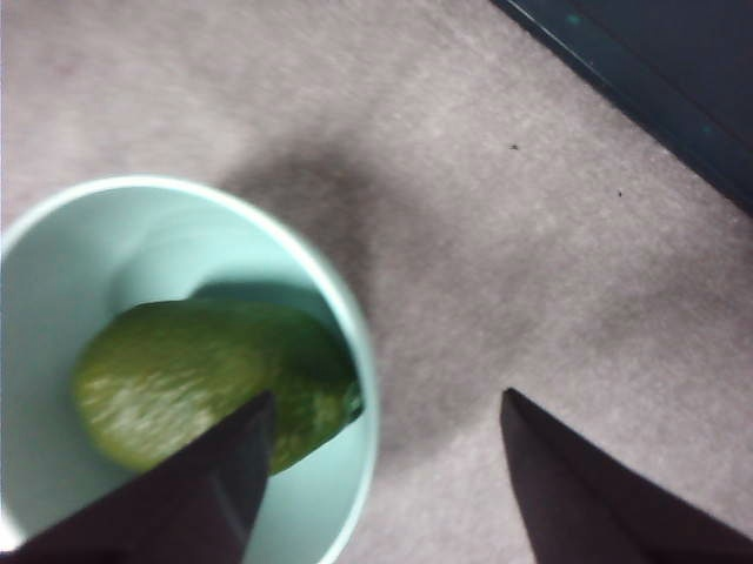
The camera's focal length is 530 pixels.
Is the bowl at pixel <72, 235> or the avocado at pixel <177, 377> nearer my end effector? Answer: avocado
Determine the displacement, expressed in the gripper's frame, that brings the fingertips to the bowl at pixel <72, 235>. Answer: 87 mm left, 31 mm up, 37 mm forward
